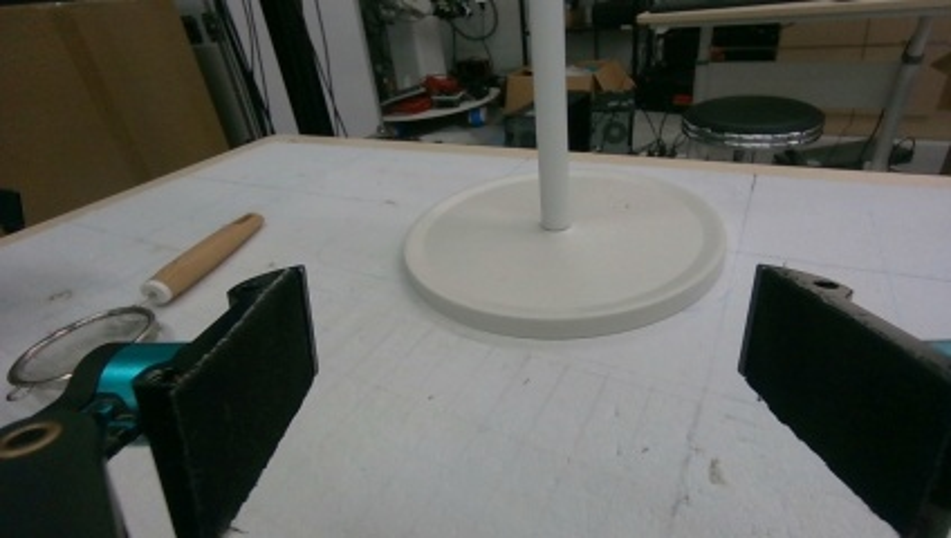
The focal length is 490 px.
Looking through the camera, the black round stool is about 1.11 metres away.
